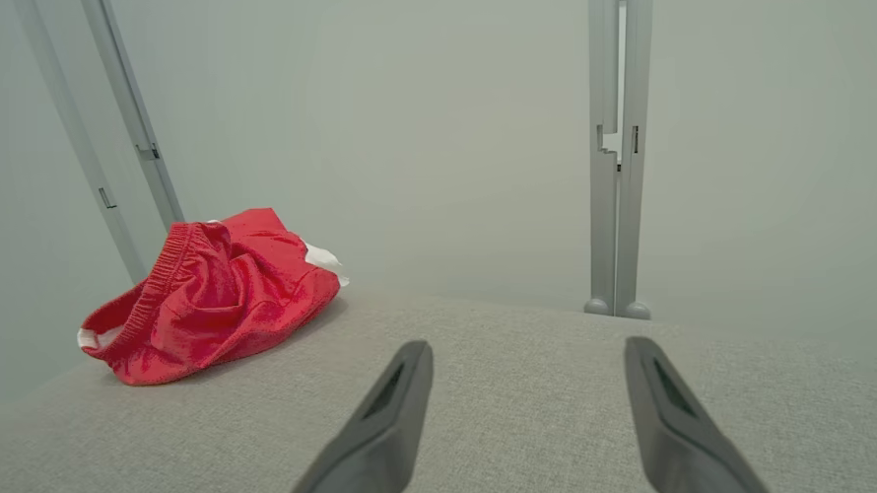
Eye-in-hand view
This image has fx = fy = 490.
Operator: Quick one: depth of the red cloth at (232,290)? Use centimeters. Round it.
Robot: 43 cm.
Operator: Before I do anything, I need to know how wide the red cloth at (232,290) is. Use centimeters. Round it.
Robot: 11 cm.
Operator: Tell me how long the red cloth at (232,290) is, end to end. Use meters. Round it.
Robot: 0.22 m.
